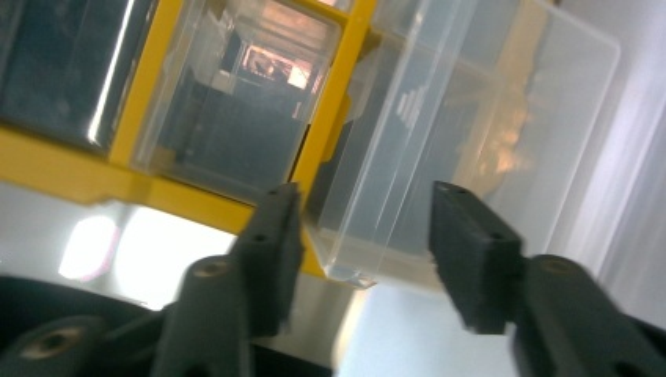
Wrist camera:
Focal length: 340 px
Query: Which is closer to the camera if you compare the spot at pixel (21, 143) and the spot at pixel (633, 230)?
A: the spot at pixel (633, 230)
B: the spot at pixel (21, 143)
Result: A
Query: Find the real distance, not the image one, between the spot at pixel (270, 32) and the spot at pixel (633, 230).
A: 42 centimeters
B: 19 centimeters
C: 13 centimeters
D: 28 centimeters
Result: B
Query: How far is the spot at pixel (622, 156) from where the picture was taken?
A: 29 centimeters
B: 13 centimeters
Result: B
Query: Estimate how far from the lens the spot at pixel (484, 351) is.
A: 47 centimeters
B: 28 centimeters
C: 10 centimeters
D: 17 centimeters
Result: D
Query: Is it the case that the spot at pixel (270, 32) is closer to the camera than the spot at pixel (289, 296)?
A: Yes
B: No
Result: B
